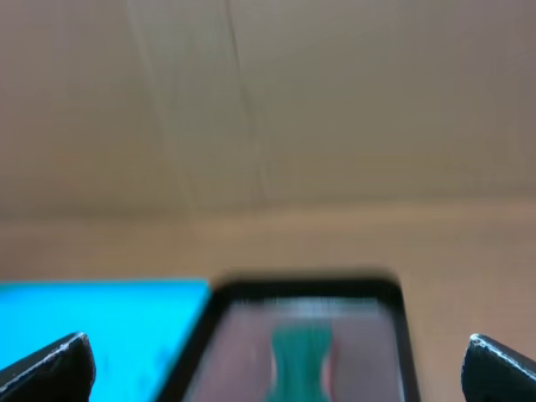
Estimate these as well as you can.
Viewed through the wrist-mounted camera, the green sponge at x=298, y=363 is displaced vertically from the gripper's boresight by 178mm down.
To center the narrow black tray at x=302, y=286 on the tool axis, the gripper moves 26mm to the right and 164mm down.
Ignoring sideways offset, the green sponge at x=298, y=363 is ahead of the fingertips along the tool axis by 170mm.
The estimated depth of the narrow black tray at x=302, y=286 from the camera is 399mm.
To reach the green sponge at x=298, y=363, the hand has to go right.
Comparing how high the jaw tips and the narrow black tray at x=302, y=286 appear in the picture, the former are lower.
